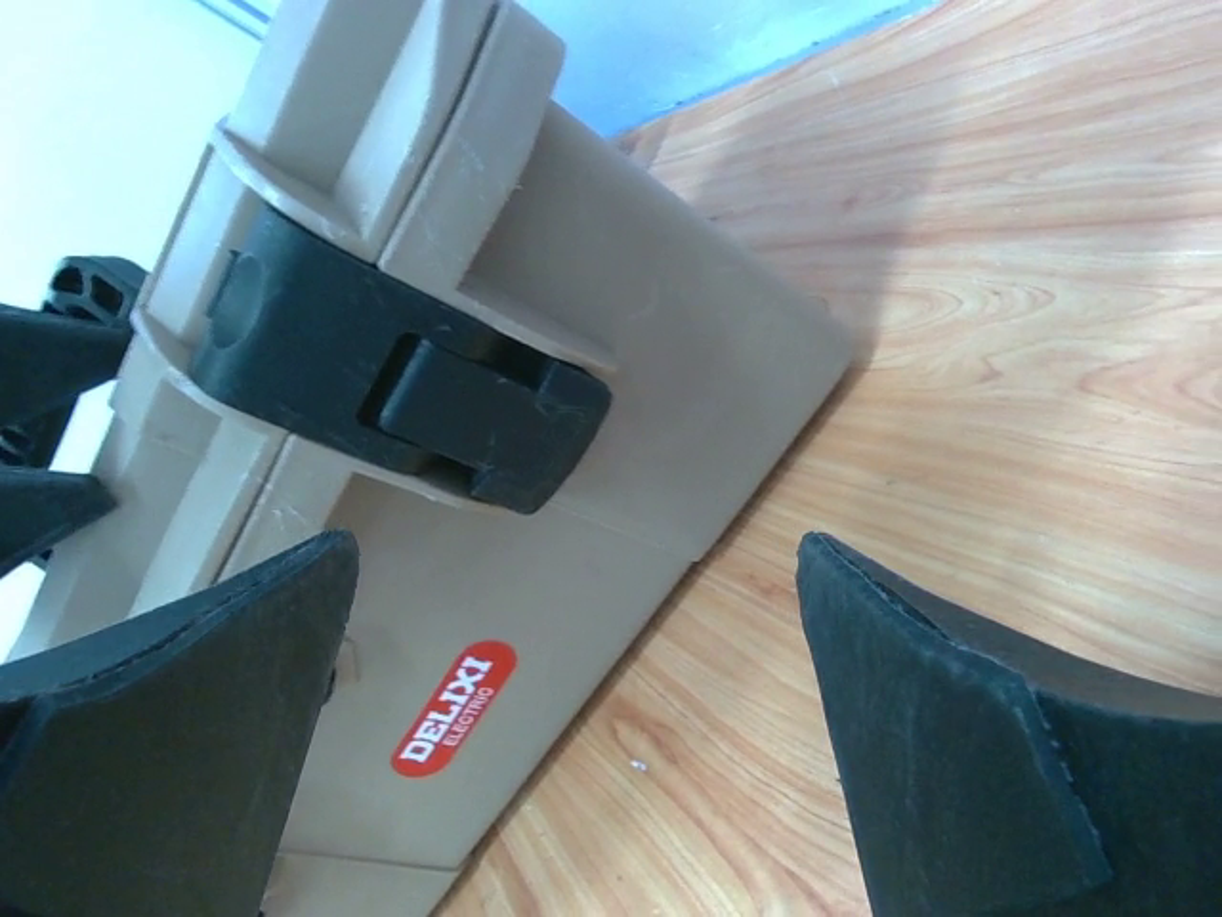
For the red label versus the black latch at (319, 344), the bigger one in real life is the black latch.
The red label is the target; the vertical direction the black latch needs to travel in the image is down.
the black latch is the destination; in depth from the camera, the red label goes closer
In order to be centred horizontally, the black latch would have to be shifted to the right.
